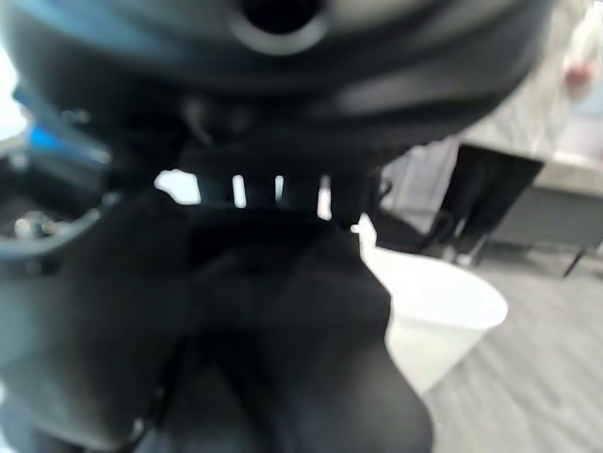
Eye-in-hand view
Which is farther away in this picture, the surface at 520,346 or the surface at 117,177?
The surface at 520,346.
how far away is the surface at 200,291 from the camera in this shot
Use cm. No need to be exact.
8 cm.
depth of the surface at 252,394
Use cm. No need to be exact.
7 cm.
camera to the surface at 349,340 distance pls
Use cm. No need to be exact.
8 cm.
